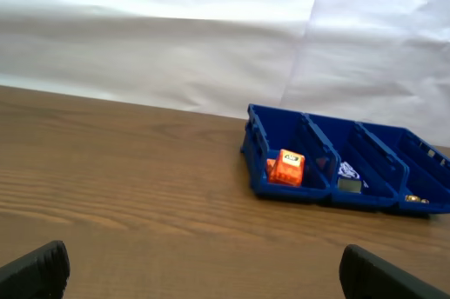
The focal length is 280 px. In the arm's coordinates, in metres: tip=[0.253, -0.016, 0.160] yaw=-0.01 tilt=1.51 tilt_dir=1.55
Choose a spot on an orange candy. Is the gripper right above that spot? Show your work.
Orange candy: at (286, 167)
Going straight down, the gripper lands: below the image
Error right in the image ≈ 0.127 m
Error up in the image ≈ 0.274 m
Image right, in the arm's axes = (cos(yaw), sin(yaw)) = (cos(-0.01), sin(-0.01)) = (1.000, -0.010)
Image up, in the arm's axes = (-sin(yaw), cos(yaw)) = (0.010, 1.000)
Move = error right · image right + error up · image up = 0.127 · (1.000, -0.010) + 0.274 · (0.010, 1.000) = (0.130, 0.273) m
New position = tip + move = (0.253, -0.016) + (0.130, 0.273) = (0.383, 0.257) m
Length of the move = √(0.130² + 0.273²) = 0.302 m
Lined up (within 0.02 m)? 0.302 ≥ 0.02, so no
